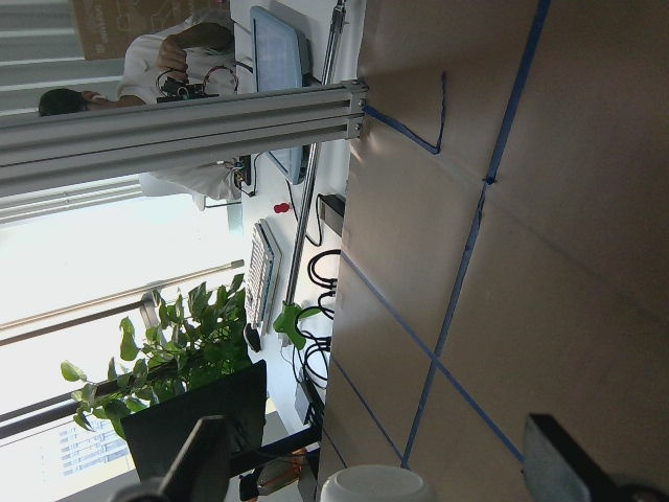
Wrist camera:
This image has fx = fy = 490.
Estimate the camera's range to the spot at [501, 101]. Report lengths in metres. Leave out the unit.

0.419

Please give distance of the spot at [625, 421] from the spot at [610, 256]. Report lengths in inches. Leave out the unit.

5.4

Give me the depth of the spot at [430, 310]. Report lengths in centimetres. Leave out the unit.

58.8

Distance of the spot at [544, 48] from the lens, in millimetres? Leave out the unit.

371

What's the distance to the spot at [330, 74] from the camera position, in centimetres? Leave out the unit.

75.0

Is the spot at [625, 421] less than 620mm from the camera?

Yep.

